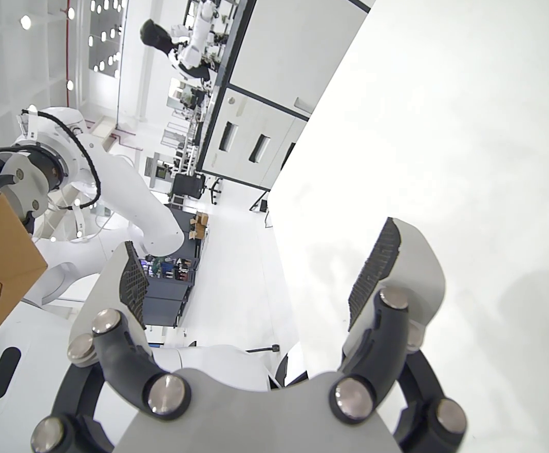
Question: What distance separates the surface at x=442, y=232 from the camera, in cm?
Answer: About 28.9 cm.

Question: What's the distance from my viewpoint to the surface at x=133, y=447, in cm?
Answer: 4.7 cm or so.

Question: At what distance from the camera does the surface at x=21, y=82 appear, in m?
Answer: It's 3.877 m away.

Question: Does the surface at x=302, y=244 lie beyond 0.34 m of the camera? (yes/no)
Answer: yes

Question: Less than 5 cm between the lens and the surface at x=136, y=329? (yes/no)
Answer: no

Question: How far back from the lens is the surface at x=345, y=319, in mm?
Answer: It's roughly 397 mm from the lens.

